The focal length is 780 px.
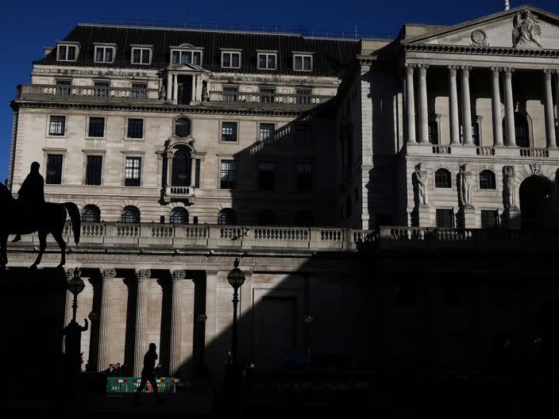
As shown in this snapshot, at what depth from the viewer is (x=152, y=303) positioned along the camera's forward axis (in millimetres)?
50216

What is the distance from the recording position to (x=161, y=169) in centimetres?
6765

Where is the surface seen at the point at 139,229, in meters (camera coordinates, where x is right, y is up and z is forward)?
(-8.88, -1.28, 49.57)

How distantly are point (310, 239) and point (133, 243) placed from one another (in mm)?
11261

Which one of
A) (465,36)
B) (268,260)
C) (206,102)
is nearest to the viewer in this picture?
(268,260)

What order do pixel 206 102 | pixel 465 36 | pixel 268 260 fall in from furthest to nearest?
1. pixel 206 102
2. pixel 465 36
3. pixel 268 260

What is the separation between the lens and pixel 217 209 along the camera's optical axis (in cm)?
6758

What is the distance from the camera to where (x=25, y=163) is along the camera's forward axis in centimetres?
6581

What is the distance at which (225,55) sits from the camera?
7909 cm

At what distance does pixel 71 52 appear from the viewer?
253 ft

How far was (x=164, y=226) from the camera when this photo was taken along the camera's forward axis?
163 feet

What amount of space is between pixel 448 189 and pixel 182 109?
25.2 metres

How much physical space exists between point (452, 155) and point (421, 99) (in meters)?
4.83

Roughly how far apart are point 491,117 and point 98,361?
114 ft

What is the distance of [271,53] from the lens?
262 ft

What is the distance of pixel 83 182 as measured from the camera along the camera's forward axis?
66.5 metres

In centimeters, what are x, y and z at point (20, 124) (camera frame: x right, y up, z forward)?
(-2211, 728, 6682)

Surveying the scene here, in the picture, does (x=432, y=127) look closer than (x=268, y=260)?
No

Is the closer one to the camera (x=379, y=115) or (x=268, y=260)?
(x=268, y=260)

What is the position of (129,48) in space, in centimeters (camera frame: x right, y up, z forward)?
(-1510, 1623, 7891)

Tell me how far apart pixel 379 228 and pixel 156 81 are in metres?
34.0

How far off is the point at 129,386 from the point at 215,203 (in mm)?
29229

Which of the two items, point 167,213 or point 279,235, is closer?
point 279,235
